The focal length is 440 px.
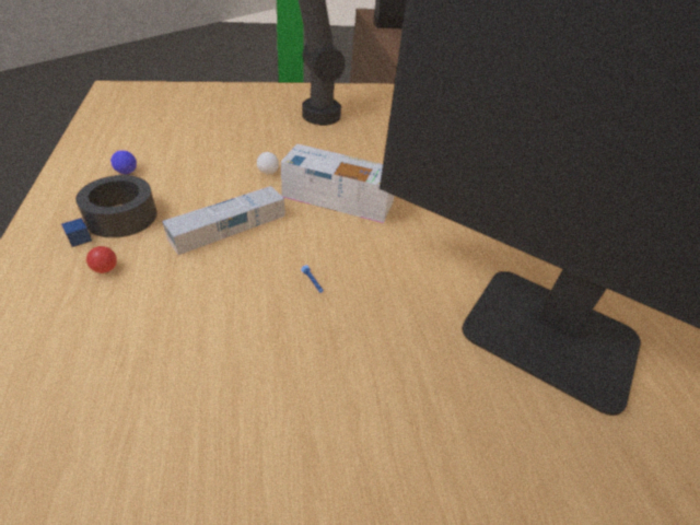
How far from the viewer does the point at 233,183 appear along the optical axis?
85.1 centimetres

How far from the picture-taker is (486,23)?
0.46 m

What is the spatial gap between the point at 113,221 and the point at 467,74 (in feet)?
1.83

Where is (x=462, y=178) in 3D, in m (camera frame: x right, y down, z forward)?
(0.145, -0.108, 0.573)

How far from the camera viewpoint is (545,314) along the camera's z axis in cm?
62.4

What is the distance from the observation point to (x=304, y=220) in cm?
78.4

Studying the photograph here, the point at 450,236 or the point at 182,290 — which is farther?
the point at 450,236

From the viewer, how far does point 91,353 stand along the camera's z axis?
551 mm

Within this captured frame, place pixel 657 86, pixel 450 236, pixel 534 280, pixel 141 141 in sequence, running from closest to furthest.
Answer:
pixel 657 86 < pixel 534 280 < pixel 450 236 < pixel 141 141

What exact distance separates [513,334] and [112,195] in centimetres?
68.5

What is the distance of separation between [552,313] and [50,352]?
0.66 meters

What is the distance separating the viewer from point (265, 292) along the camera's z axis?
0.65 metres

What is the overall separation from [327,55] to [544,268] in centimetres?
62.8

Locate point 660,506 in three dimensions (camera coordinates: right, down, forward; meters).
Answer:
(0.329, 0.260, 0.470)

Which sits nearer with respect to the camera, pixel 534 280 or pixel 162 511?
pixel 162 511

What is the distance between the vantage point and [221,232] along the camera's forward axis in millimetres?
718

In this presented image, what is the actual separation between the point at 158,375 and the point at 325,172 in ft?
1.37

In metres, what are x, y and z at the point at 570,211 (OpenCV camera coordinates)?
(0.257, -0.059, 0.515)

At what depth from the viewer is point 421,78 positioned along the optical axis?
0.53m

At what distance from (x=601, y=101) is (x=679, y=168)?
3.95 inches

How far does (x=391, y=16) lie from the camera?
2.20 m

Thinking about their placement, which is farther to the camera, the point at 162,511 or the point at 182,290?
the point at 182,290

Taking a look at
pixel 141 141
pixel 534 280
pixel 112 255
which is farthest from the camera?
pixel 141 141
